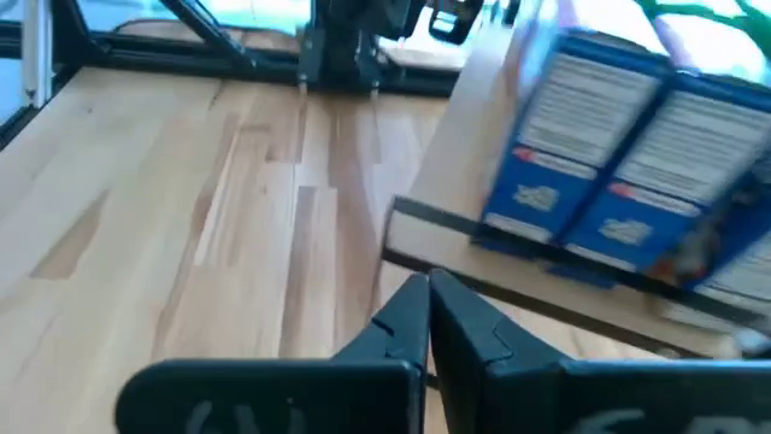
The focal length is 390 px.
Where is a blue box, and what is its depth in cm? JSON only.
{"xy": [705, 138], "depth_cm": 14.9}
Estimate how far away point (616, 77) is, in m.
0.147
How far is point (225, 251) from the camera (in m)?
0.376
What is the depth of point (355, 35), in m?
0.556
